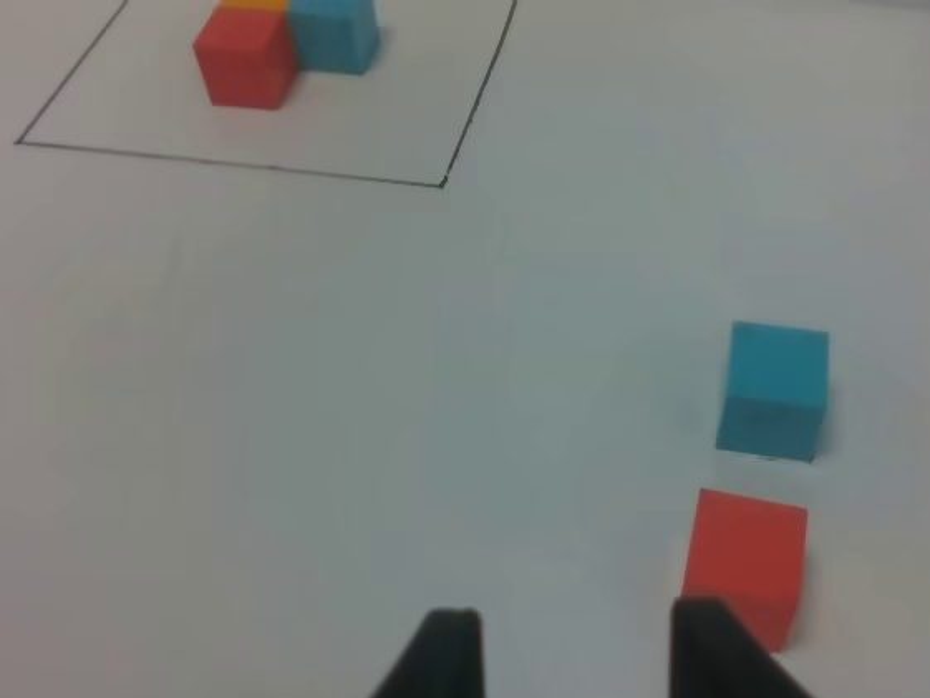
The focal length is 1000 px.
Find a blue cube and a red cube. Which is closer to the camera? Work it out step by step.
Blue cube: pixel (779, 363), depth ≈ 41.0 cm
Red cube: pixel (746, 551), depth ≈ 35.5 cm
Compare the depths: 35.5 < 41.0
Answer: red cube
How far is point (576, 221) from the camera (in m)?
0.520
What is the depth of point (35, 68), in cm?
61.5
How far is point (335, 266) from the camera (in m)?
0.503
